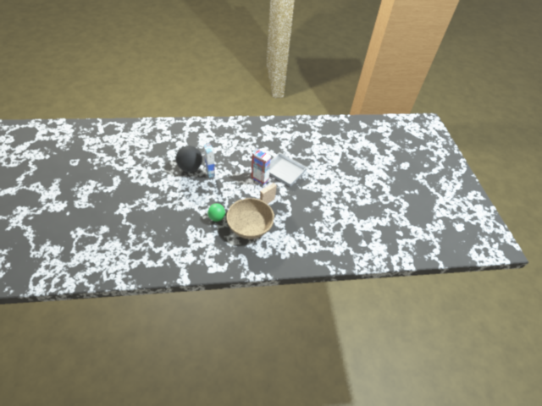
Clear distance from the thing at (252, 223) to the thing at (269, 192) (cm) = 0.7
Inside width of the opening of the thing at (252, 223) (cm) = 10.1
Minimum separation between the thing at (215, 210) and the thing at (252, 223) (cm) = 1.0
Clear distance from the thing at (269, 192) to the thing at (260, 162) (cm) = 4.3
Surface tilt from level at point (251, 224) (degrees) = 0
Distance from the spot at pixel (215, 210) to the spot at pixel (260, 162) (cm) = 16.1
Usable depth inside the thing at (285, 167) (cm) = 0.9
